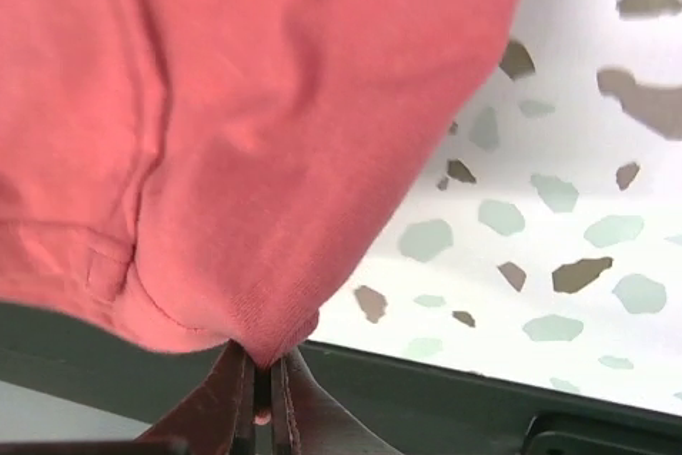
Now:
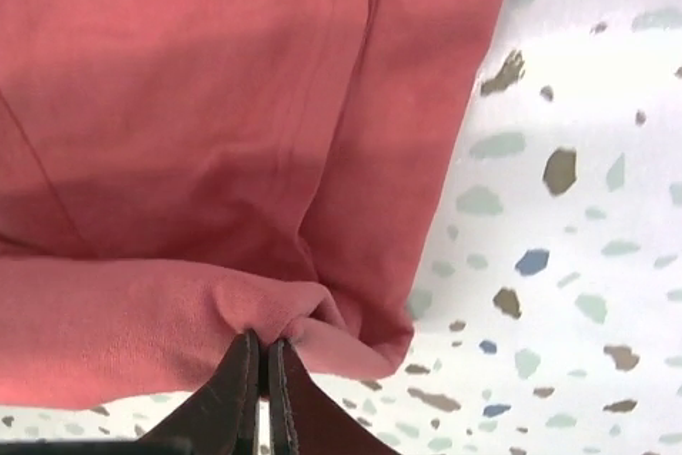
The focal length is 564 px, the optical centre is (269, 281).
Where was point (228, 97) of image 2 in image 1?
out of view
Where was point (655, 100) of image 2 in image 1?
out of view
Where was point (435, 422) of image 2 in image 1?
[628, 172]
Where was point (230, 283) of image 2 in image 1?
moved
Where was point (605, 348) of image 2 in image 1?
out of view
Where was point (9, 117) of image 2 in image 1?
out of view
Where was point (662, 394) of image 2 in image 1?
out of view
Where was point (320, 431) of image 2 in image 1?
on the gripper
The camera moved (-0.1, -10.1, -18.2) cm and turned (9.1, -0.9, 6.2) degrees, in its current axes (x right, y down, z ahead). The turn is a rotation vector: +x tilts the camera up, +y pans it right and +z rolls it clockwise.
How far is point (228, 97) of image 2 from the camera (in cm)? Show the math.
In image 1: out of view, so can't triangulate
Depth ≈ 23.7 cm
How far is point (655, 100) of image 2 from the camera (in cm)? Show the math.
In image 1: out of view, so can't triangulate
Depth ≈ 20.0 cm
